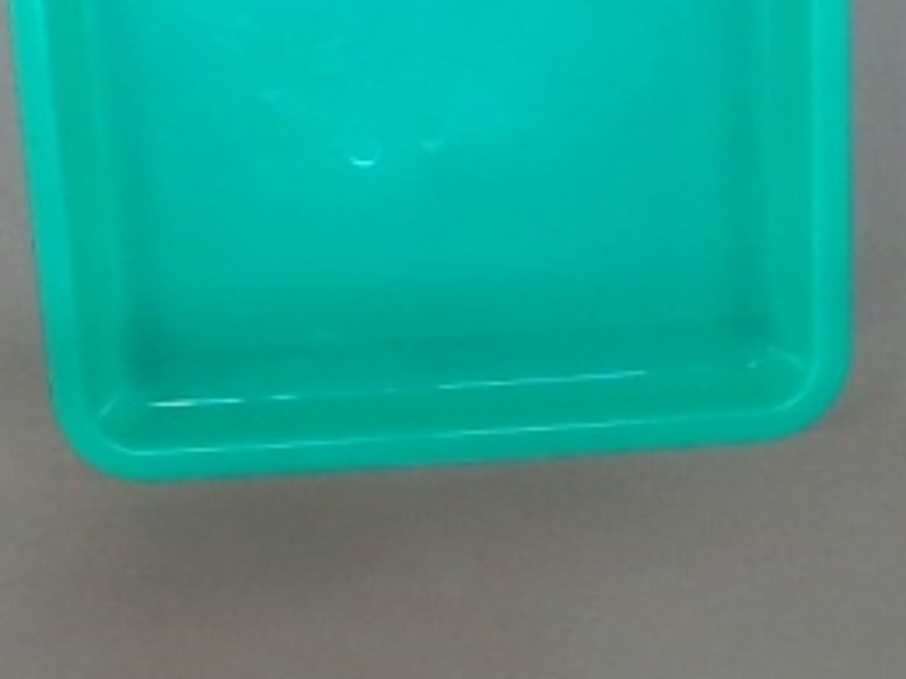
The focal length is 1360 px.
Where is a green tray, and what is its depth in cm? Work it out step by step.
Location: (428, 127)
Opposite edges: (24, 161), (852, 111)
Size in pixels = sqrt((852 - 24)^2 + (161 - 111)^2) = 830 px
Actual size: about 33.3 cm
Distance = focal length * actual size / size in pixels = 1360 * 33.3 / 830 = 54.6 cm
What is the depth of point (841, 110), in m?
0.543
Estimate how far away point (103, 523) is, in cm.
60.2
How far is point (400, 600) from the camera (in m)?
0.606
